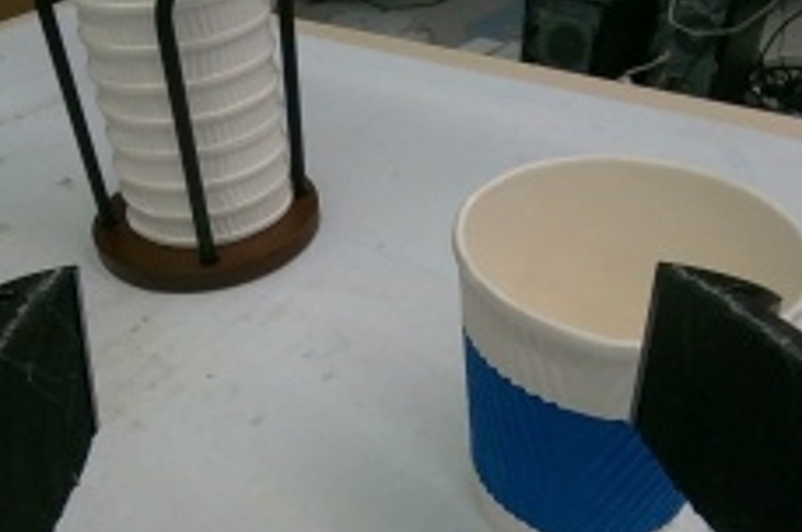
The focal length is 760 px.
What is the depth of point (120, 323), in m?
0.315
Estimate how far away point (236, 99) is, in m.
0.299
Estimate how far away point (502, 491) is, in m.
0.203
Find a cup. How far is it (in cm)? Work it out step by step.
Position in the image: (569, 225)
Edge pixels: (481, 502), (688, 169)
Apparent size = sqrt((688 - 481)^2 + (502 - 169)^2) = 392 px
True size ≈ 10.3 cm
Distance = focal length * true size / apparent size = 760 * 10.3 / 392 = 20.0 cm
